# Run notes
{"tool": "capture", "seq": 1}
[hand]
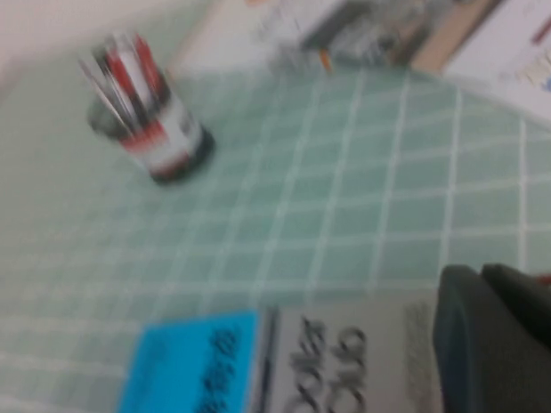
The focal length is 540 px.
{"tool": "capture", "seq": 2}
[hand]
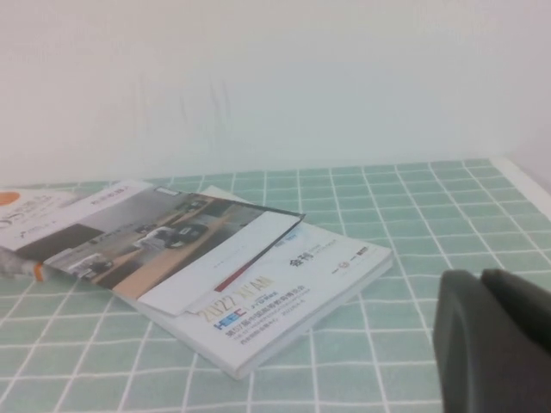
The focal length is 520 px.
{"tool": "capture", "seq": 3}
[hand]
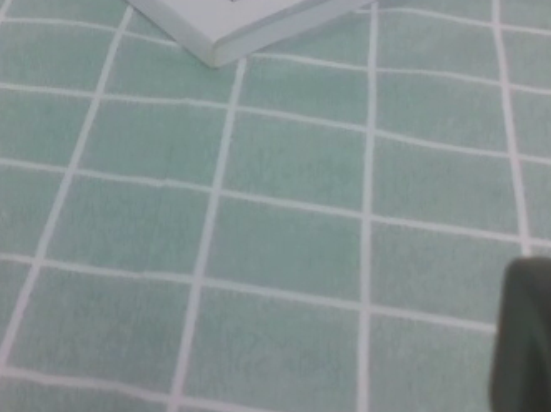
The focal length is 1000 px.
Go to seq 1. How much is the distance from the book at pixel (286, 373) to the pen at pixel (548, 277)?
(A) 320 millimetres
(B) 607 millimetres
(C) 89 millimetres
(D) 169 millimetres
(D)
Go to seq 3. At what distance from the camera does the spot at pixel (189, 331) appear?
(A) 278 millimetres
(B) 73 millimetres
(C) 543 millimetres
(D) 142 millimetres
(A)
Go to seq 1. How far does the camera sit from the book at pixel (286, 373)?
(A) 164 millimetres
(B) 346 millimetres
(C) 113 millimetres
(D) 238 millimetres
(B)
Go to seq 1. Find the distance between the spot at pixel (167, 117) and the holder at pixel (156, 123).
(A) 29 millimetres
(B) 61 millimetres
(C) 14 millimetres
(C)
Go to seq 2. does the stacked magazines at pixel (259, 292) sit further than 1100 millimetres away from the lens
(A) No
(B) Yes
(A)
